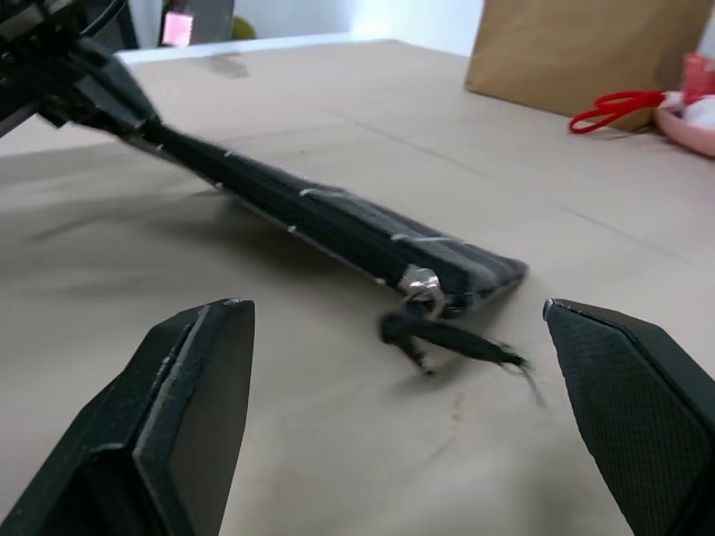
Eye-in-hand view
Operator: how far between the surface at (380, 270) and the surface at (599, 344)
Roughly is fine.
Robot: 9 cm
Operator: Compute the depth of the surface at (599, 344) in camera coordinates. Roughly is fine.
Robot: 8 cm
Operator: What's the camera's distance to the surface at (350, 388)? Roughly is fine.
Robot: 16 cm
Operator: How far off is the surface at (589, 420) from the surface at (248, 389)? Roughly is fine.
Robot: 7 cm
Operator: Depth to the surface at (380, 270), please. Roughly is fine.
Robot: 17 cm
Operator: Based on this photo, what's the distance between the surface at (477, 268) and the surface at (350, 388)? Roughly is fine.
Robot: 6 cm
Operator: Depth to the surface at (248, 389), please. Roughly is fine.
Robot: 9 cm
